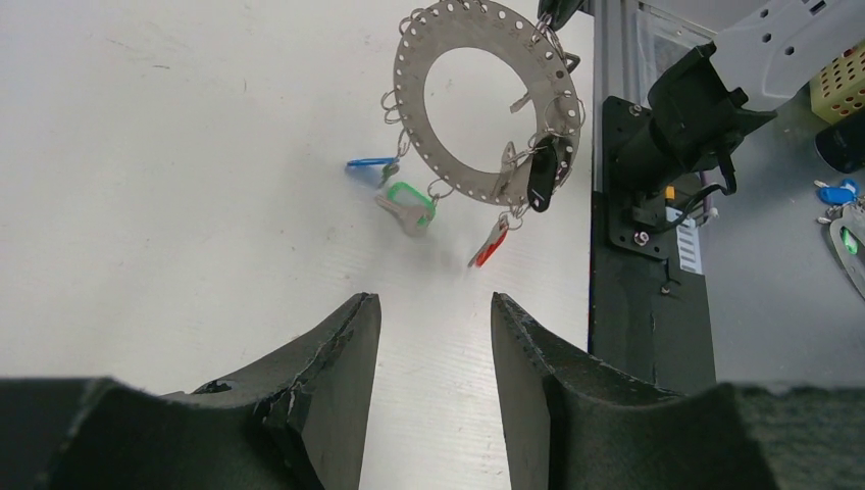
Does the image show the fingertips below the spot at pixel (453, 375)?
No.

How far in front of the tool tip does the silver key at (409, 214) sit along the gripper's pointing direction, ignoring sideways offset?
Approx. 18.8 centimeters.

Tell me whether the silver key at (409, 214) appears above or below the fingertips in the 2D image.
Above.

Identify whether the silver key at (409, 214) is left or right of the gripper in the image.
Left!

